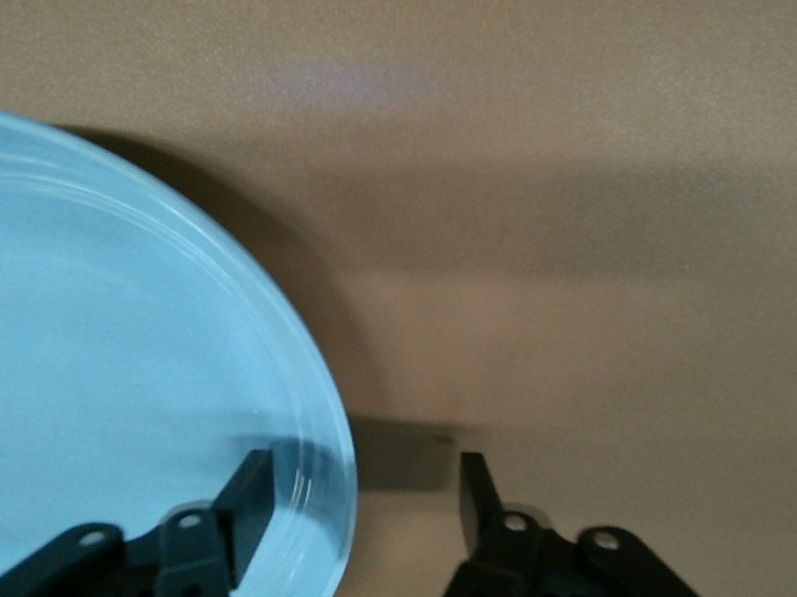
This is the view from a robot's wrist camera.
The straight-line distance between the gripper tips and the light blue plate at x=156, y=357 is 3.1 inches.
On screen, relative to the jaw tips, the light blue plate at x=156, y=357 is higher.
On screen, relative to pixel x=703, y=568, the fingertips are higher.
